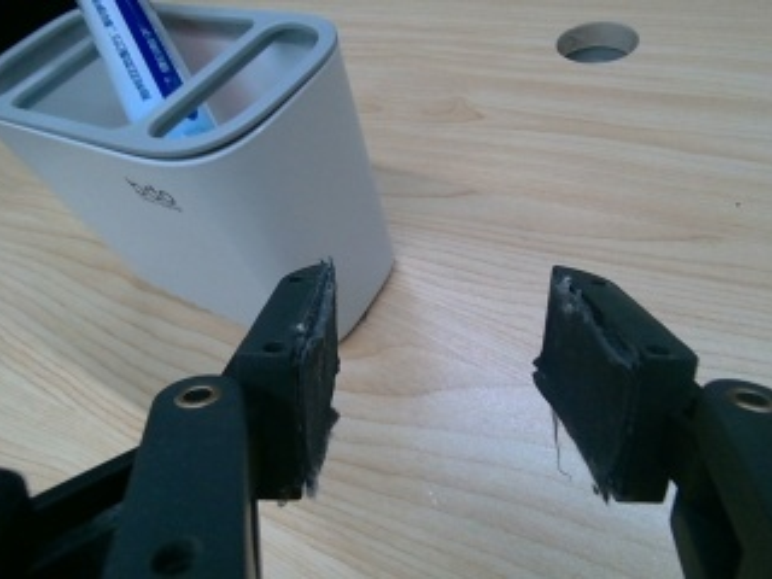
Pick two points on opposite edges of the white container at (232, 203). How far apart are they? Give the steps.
True size ≈ 13.4 cm
Edge pixels: (19, 154), (370, 177)
Size in the image = √((370 - 19)² + (177 - 154)²) = 352 px
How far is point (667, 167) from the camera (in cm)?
25.6
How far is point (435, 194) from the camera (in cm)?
27.7
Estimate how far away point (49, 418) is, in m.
0.239
